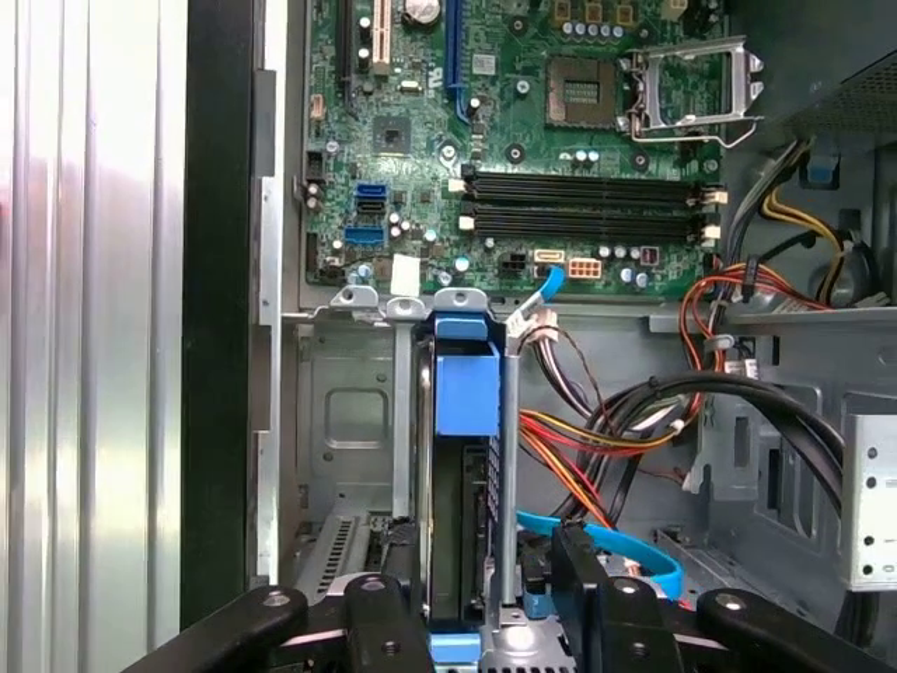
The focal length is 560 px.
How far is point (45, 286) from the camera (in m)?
0.325
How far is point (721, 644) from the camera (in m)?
0.100
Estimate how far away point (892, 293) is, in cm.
33.7
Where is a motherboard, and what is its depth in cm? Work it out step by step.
Position in the image: (478, 157)
Edges: (306, 149), (721, 149)
Size in pixels = 721 - 306 = 415 px
Actual size ~ 24.5 cm
Distance from the camera = focal length * actual size / size in pixels = 560 * 24.5 / 415 = 33.1 cm
